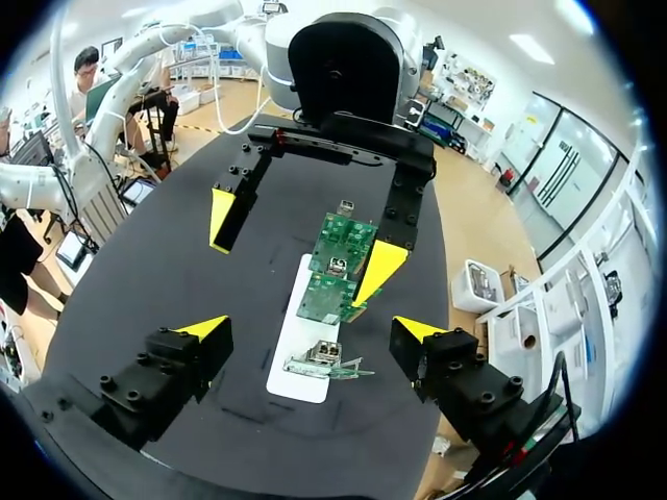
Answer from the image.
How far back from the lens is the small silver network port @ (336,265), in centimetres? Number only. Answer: 18.5
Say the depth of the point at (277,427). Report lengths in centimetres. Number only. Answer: 20.3
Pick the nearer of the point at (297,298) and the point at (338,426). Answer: point at (338,426)
